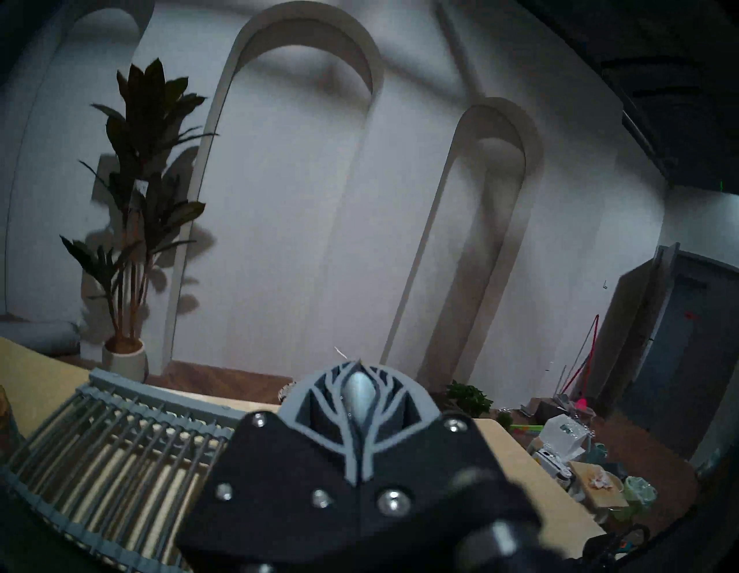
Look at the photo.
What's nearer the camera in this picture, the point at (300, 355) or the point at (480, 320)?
point at (300, 355)
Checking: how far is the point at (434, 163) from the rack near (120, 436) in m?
1.76
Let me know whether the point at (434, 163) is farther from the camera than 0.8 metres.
Yes.
